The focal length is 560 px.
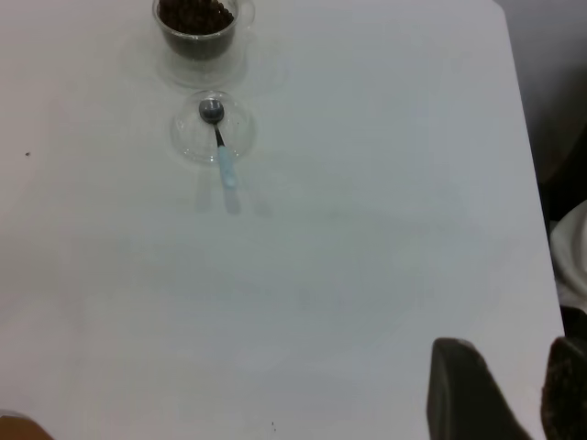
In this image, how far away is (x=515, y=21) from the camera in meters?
0.849

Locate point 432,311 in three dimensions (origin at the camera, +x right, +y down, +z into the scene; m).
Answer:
(0.128, 0.077, 0.498)

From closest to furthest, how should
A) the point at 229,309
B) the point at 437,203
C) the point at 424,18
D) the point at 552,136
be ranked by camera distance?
1. the point at 229,309
2. the point at 437,203
3. the point at 424,18
4. the point at 552,136

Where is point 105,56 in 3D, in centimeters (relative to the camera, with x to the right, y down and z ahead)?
(-20.2, -18.6, 62.0)

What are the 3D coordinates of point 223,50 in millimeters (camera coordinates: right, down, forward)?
(-68, -182, 583)

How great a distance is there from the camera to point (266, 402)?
448 millimetres

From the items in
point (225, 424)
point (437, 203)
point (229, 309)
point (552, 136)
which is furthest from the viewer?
point (552, 136)

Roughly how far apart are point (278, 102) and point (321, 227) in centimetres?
16.1

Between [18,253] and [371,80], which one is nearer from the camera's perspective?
[18,253]

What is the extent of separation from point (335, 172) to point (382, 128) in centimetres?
8.1

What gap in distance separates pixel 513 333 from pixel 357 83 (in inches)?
12.26

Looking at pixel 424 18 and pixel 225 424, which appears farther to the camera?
pixel 424 18

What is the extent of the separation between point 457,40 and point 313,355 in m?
0.431

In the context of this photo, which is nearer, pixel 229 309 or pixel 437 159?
pixel 229 309

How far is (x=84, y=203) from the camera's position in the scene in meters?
0.525

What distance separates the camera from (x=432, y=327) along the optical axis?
0.490 metres

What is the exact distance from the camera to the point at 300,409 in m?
0.447

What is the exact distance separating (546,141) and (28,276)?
93.2cm

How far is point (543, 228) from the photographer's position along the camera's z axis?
55.0 cm

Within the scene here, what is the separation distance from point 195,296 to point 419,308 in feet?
0.651

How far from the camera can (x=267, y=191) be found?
0.548 meters

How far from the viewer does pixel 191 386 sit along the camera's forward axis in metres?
0.450

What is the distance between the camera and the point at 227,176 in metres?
0.553
